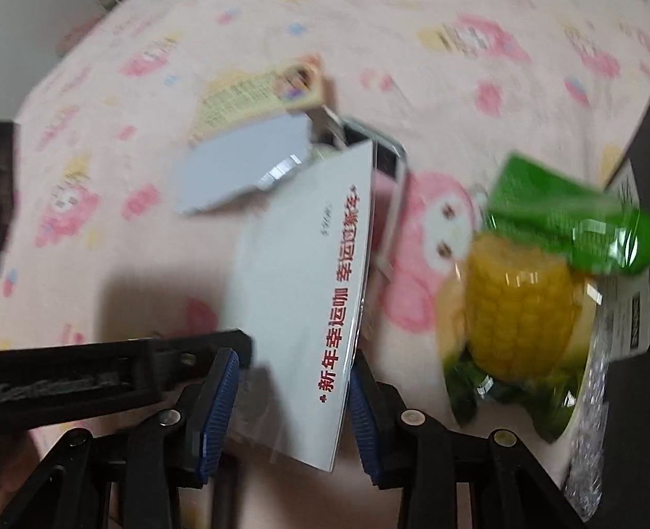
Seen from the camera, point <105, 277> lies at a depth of 17.8 cm.
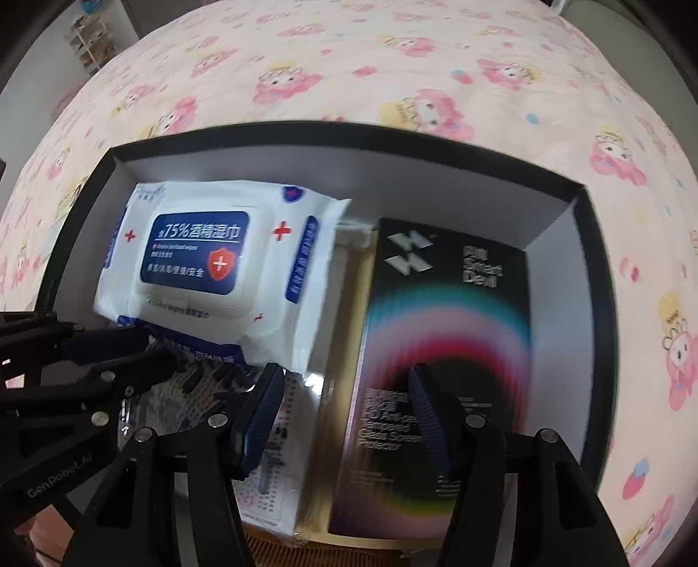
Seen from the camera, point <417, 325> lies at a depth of 13.3 cm.
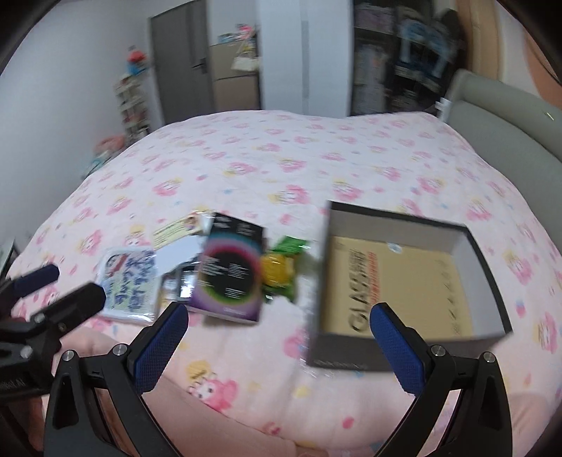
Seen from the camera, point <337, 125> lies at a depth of 94.2 cm.
